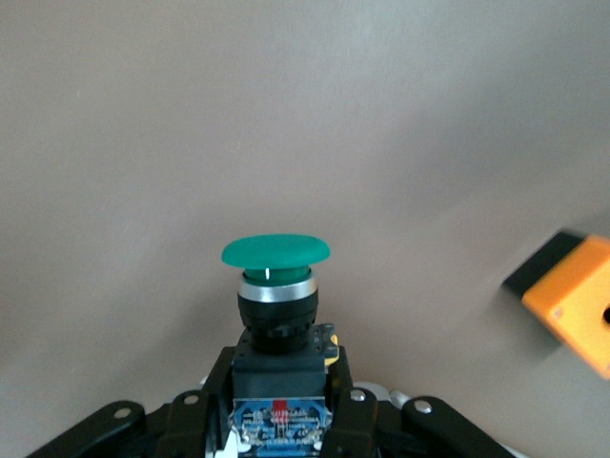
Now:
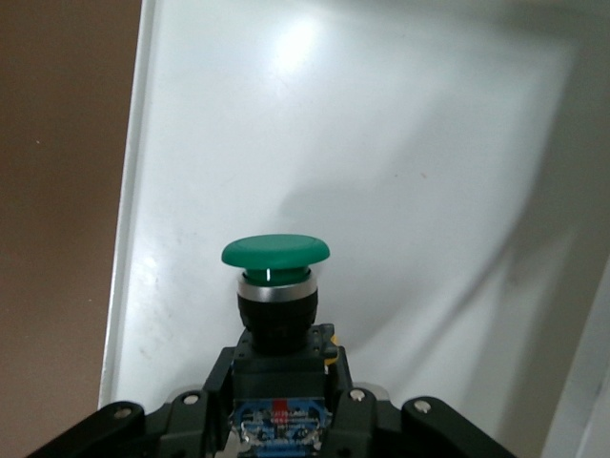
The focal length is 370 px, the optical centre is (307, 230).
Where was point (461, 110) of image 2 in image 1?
out of view
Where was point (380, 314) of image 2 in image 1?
out of view
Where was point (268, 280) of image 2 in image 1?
moved
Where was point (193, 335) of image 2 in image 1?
out of view
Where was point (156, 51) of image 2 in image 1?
hidden
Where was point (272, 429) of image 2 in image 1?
moved
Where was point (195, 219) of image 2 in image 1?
out of view
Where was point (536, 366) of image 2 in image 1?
out of view
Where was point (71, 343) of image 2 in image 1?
out of view
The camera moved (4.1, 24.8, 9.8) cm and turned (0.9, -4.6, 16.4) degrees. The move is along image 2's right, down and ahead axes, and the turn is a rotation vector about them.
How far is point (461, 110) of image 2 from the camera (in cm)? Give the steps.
Match in image 1: out of view, so can't triangulate
Depth by eye ≈ 16.6 cm
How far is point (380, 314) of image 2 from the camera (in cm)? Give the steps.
Match in image 1: out of view, so can't triangulate
Depth by eye ≈ 18.4 cm
